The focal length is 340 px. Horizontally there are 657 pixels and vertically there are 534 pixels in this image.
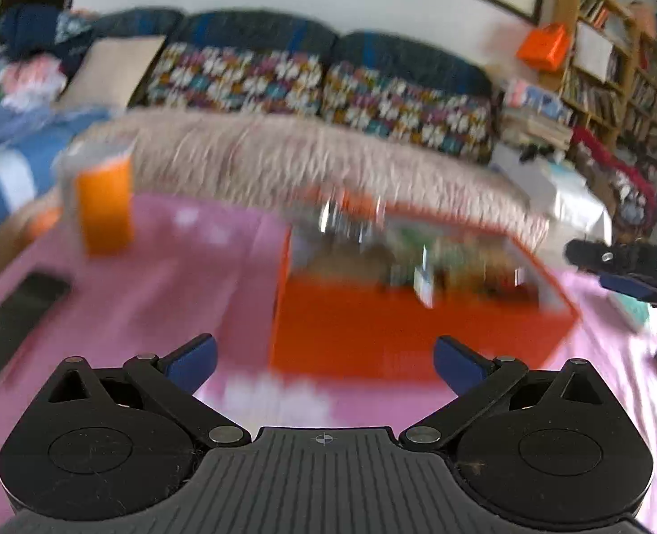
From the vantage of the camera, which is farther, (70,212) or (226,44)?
(226,44)

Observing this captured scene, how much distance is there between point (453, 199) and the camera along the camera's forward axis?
0.888 meters

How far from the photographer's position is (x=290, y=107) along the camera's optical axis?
118.1cm

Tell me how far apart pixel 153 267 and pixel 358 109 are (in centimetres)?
111.1

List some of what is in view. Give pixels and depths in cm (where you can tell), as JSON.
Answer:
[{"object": "pink tablecloth", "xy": [164, 292], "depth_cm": 31.8}, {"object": "orange cylindrical container", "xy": [105, 202], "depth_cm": 31.2}, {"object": "beige cover", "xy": [321, 157], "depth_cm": 84.6}, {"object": "orange box", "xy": [410, 332], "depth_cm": 24.1}, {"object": "dark phone", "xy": [16, 318]}]

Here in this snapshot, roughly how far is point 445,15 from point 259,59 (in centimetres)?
104.6

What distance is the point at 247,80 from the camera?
115.5 centimetres

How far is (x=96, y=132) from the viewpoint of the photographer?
0.751 m

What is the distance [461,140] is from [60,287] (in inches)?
55.12

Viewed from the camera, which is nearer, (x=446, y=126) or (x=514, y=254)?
(x=514, y=254)

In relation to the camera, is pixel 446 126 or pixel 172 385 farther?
pixel 446 126

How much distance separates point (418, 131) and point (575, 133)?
926 mm

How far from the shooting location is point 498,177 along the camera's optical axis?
1177mm

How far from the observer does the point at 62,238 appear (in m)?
0.345

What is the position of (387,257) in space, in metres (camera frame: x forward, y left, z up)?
(0.258, -0.045, 0.007)

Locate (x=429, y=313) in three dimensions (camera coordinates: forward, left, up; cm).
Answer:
(23.1, -7.2, -3.3)

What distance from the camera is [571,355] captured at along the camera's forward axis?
1.186 feet

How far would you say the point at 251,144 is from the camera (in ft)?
2.701
